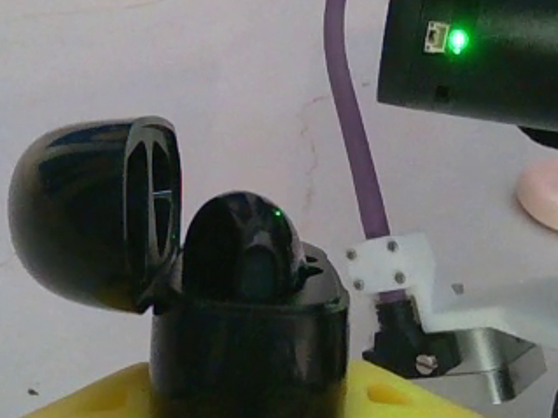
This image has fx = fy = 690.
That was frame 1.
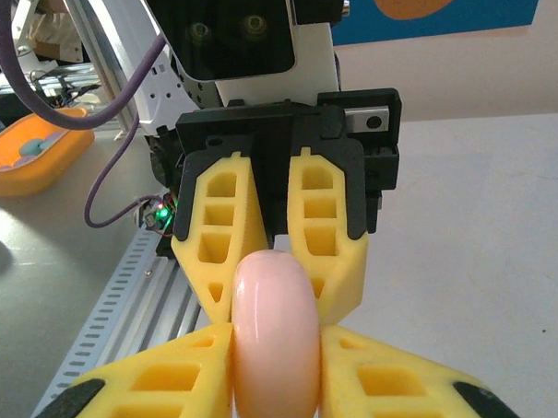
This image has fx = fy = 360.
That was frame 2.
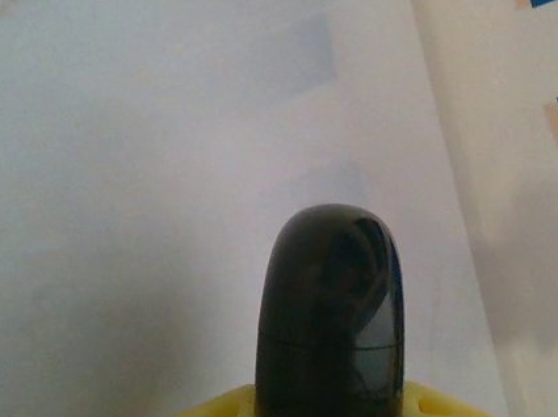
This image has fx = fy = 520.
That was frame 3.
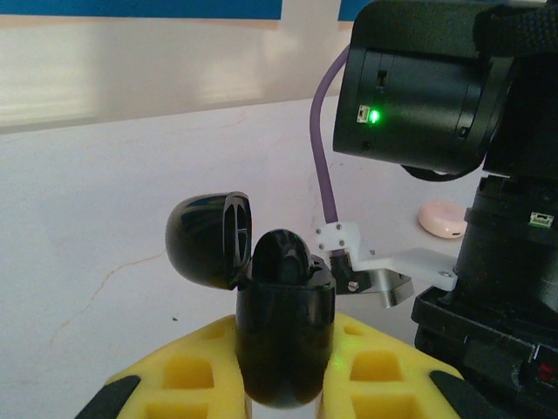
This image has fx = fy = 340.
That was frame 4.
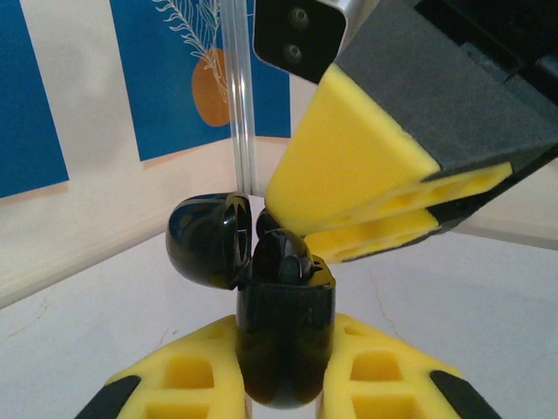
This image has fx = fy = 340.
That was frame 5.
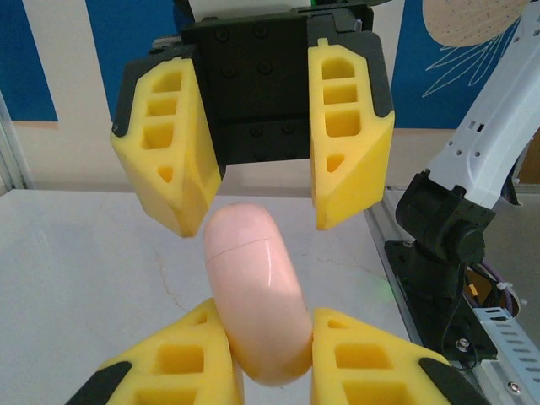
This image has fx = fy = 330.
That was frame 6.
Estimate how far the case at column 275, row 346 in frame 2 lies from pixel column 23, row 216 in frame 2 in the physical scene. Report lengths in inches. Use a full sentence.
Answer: Measured in 3D, the distance from pixel column 23, row 216 in frame 2 to the case at column 275, row 346 in frame 2 is 26.6 inches.
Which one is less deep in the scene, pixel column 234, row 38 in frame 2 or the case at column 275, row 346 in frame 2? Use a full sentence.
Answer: Comparing how far pixel column 234, row 38 in frame 2 and the case at column 275, row 346 in frame 2 are from the camera, the nearer is the case at column 275, row 346 in frame 2.
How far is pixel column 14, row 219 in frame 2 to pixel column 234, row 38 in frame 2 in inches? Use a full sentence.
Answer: Going straight from pixel column 14, row 219 in frame 2 to pixel column 234, row 38 in frame 2 covers 25.5 inches.
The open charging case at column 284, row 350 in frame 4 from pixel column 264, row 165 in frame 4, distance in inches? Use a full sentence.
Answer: In the real scene, the open charging case at column 284, row 350 in frame 4 and pixel column 264, row 165 in frame 4 are separated by 14.6 inches, point to point.
